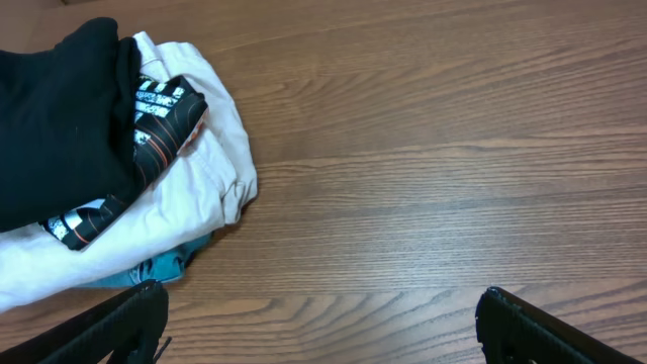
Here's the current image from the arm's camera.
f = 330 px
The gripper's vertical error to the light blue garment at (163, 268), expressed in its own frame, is 14.9 centimetres down.
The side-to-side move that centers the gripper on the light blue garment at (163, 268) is 16.1 centimetres left.
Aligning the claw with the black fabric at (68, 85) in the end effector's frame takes 23.6 centimetres left and 2.1 centimetres up.
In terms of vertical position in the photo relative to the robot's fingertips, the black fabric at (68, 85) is further up.
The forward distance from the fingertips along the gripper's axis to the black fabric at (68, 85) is 23.7 centimetres.
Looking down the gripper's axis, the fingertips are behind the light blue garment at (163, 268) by 18.5 centimetres.
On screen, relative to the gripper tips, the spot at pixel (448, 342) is lower.
